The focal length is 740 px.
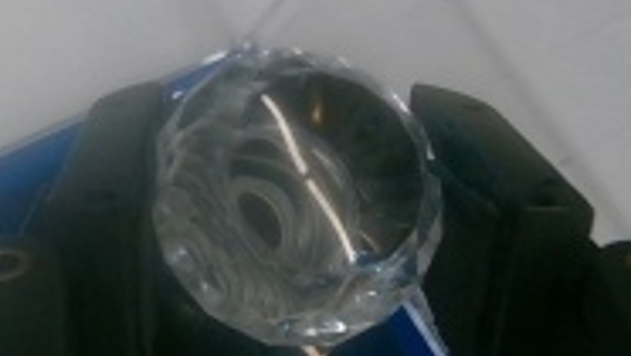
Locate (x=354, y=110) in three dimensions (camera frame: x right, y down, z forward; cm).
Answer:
(0.5, -0.8, 9.1)

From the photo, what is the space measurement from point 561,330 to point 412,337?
0.092 m

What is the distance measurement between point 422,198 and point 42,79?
129 millimetres

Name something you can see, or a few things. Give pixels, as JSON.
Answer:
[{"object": "clear faceted stamp handle", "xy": [296, 191]}]

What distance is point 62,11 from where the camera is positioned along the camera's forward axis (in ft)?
0.630

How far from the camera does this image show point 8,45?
0.605 feet

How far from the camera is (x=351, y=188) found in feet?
0.294

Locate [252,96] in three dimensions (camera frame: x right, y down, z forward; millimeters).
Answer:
(-8, -10, 90)

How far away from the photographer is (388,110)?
0.300ft

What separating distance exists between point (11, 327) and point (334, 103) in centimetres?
4.6

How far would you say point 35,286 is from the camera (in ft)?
0.220

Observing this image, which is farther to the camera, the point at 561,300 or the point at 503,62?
the point at 503,62

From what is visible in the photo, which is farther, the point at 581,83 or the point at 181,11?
the point at 581,83

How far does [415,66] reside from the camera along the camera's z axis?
218 mm

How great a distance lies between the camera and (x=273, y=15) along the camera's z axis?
0.690ft

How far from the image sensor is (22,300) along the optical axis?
0.065 metres

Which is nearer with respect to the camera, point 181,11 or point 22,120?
point 22,120

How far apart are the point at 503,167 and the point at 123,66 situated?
132 millimetres
